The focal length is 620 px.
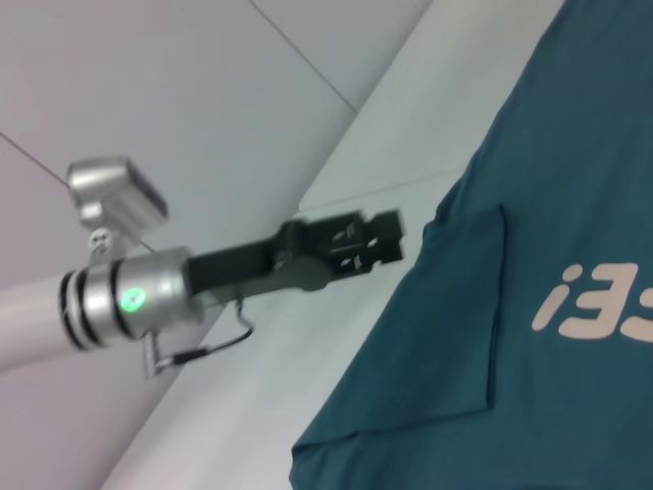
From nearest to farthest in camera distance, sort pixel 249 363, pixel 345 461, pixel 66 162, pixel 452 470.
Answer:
1. pixel 452 470
2. pixel 345 461
3. pixel 249 363
4. pixel 66 162

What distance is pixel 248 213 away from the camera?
3.220 feet

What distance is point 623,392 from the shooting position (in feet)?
1.055

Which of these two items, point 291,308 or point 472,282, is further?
point 291,308

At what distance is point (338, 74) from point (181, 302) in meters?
0.723

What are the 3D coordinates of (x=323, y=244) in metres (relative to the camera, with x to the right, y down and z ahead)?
(-0.006, -0.002, 0.425)

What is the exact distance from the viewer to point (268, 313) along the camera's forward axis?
0.771 m

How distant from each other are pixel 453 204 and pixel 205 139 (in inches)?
19.28

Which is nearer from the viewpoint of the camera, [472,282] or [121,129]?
[472,282]

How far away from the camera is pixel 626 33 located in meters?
0.545

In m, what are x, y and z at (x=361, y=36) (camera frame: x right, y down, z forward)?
(0.050, -0.360, 1.056)

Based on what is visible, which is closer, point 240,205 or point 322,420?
point 322,420

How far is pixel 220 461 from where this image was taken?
0.620m

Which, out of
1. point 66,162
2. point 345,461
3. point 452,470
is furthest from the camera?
point 66,162

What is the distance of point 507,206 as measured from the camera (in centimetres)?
51.2

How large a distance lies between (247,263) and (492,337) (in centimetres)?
17.4

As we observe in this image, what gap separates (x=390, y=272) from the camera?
23.57 inches

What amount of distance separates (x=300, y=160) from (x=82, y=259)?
370 millimetres

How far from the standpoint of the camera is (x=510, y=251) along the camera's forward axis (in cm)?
47.1

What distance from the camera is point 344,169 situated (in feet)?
2.974

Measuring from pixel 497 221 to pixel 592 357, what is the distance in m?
0.178

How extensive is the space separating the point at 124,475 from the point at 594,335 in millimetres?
651

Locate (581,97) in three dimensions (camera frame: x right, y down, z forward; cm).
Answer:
(21.3, -12.9, 53.5)
